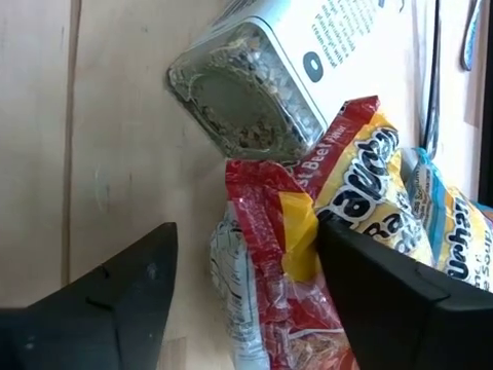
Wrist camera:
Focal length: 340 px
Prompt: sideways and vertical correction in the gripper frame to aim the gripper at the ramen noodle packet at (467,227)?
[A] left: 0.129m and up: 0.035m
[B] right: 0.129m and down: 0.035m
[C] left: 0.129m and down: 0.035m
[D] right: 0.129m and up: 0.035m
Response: [B]

